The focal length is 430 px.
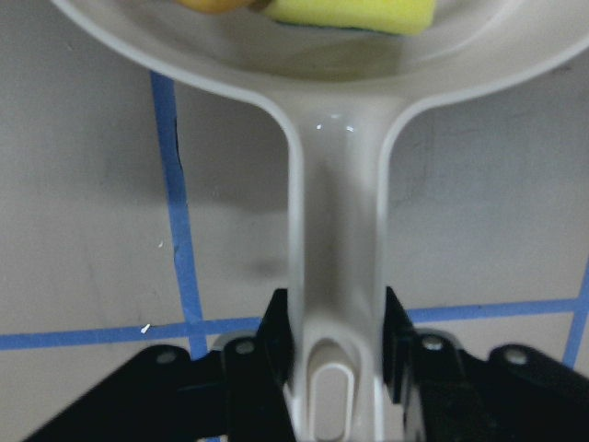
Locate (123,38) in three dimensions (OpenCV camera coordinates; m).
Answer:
(-0.056, -0.058, 0.137)

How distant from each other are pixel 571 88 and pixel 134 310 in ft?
0.85

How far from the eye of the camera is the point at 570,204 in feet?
0.78

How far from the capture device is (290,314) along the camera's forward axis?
13.7 centimetres

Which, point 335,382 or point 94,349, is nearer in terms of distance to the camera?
point 335,382

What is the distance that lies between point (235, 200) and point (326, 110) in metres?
0.09

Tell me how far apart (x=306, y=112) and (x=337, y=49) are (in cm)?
4.5

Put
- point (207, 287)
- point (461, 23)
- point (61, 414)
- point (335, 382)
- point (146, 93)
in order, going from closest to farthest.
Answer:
point (61, 414) → point (335, 382) → point (461, 23) → point (146, 93) → point (207, 287)

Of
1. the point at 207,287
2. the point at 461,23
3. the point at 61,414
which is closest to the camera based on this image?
the point at 61,414

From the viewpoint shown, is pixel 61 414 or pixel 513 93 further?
pixel 513 93

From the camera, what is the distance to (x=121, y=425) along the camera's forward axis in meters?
0.08

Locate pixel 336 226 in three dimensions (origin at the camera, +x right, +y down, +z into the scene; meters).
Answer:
(0.013, 0.002, 0.146)

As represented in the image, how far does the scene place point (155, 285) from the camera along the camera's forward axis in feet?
0.75

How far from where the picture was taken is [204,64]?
0.16 m

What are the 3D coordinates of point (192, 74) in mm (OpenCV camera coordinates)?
(-33, -46, 134)

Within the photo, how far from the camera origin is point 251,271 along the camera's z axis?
0.759ft

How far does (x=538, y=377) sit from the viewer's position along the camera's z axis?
0.10 m

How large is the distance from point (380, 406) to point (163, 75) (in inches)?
6.68

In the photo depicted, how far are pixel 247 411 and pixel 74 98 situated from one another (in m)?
0.18

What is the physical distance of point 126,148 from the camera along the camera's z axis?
0.21 m

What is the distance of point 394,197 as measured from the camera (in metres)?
0.23

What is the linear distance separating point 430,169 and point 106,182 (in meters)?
0.17

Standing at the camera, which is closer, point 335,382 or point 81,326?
point 335,382
